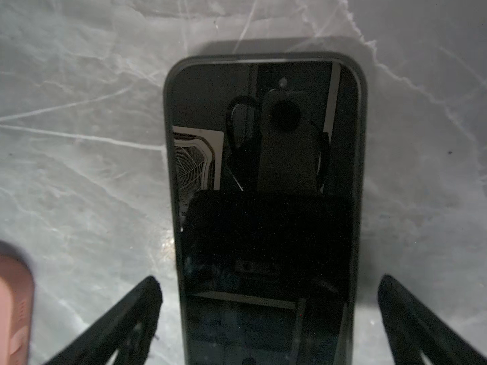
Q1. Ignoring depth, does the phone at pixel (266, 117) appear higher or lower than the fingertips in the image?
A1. higher

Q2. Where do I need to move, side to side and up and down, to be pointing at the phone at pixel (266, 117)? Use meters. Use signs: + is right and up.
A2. +0.002, +0.061

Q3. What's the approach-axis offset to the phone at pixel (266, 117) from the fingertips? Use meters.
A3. 0.024

